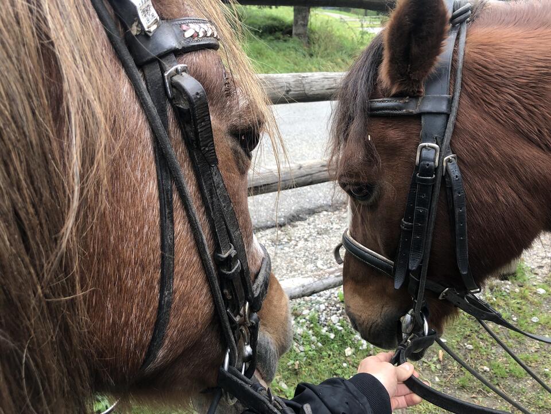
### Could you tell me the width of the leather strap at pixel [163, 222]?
Close to 1.3 centimeters.

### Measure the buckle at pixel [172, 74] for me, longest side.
It's about 3.8 centimeters long.

